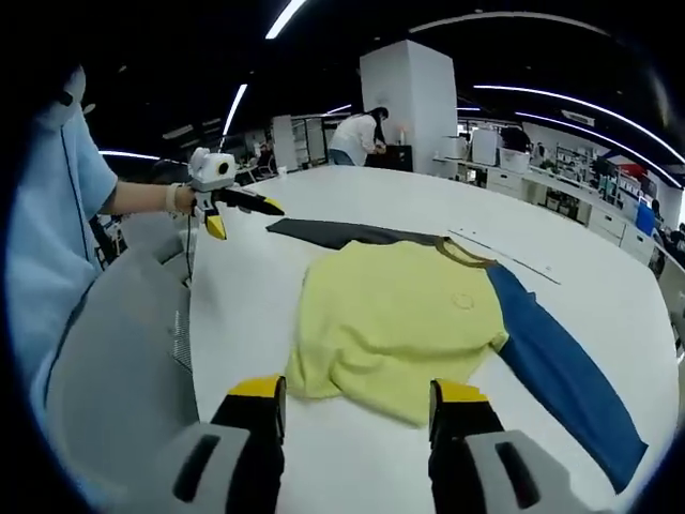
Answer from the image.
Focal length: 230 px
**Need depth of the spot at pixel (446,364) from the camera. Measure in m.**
In this image, the depth of the spot at pixel (446,364) is roughly 0.215 m.

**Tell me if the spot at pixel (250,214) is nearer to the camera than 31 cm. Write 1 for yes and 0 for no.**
0

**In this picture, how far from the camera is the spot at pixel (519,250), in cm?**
The spot at pixel (519,250) is at a depth of 41.2 cm.

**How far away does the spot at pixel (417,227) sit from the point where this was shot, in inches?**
Along the camera's viewing axis, the spot at pixel (417,227) is 20.8 in out.

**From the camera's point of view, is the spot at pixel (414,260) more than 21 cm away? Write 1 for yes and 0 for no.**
1

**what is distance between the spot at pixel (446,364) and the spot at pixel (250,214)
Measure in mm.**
The estimated distance from the spot at pixel (250,214) to the spot at pixel (446,364) is 793 mm.

